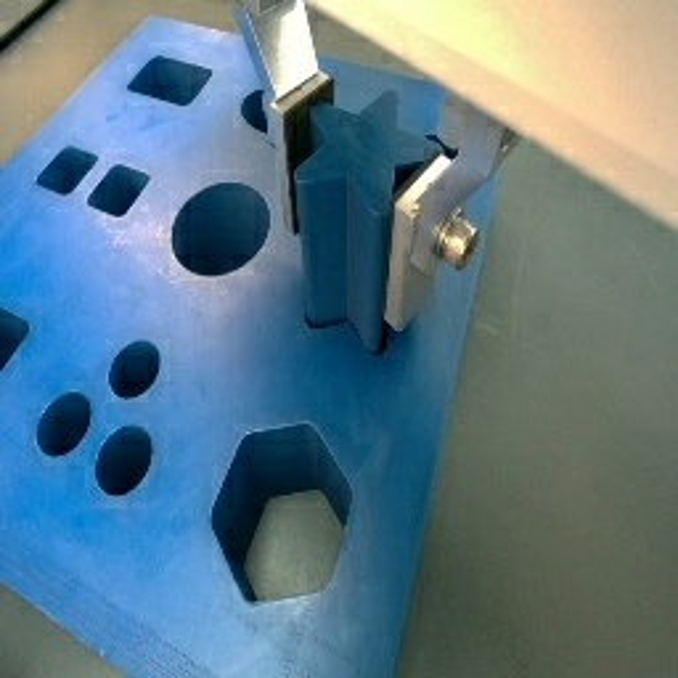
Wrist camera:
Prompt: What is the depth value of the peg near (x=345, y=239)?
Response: 12.6 cm

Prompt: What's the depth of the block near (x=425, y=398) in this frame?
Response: 14.3 cm

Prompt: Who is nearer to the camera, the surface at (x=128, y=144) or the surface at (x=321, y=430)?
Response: the surface at (x=321, y=430)

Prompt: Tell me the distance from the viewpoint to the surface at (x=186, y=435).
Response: 14.0 cm

